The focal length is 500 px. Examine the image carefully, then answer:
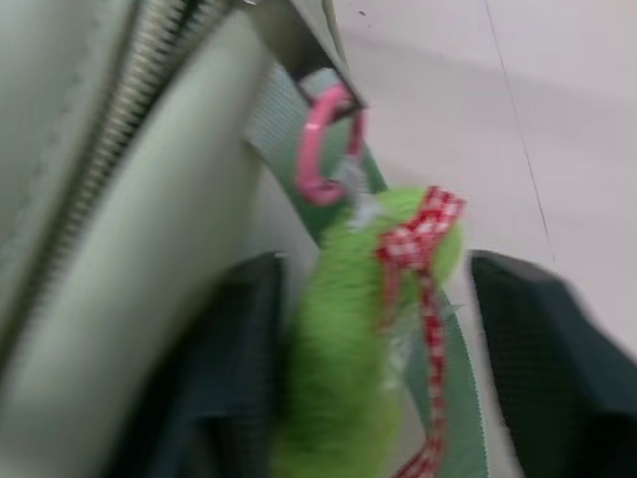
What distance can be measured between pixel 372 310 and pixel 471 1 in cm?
29.6

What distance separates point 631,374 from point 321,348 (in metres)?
0.05

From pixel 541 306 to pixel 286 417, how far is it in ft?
0.15

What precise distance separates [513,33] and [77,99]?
31.1cm

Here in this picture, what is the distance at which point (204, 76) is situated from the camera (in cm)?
7.0

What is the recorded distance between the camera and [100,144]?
0.06m

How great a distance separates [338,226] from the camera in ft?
0.31

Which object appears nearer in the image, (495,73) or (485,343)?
(485,343)

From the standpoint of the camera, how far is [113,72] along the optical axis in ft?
0.21

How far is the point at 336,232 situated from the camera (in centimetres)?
9.5

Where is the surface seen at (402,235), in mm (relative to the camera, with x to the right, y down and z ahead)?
(15, -1, 89)

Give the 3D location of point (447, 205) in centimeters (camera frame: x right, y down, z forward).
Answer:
(2.4, -0.6, 9.4)

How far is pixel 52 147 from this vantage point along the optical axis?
6.3 centimetres

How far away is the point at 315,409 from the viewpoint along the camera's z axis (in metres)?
0.09

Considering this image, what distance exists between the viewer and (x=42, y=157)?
66 millimetres

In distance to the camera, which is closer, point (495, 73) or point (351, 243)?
point (351, 243)

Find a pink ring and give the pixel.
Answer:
[324,151]

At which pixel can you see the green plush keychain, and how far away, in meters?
[348, 378], 0.087 meters

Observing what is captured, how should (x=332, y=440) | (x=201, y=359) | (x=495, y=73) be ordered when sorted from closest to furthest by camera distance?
(x=201, y=359), (x=332, y=440), (x=495, y=73)
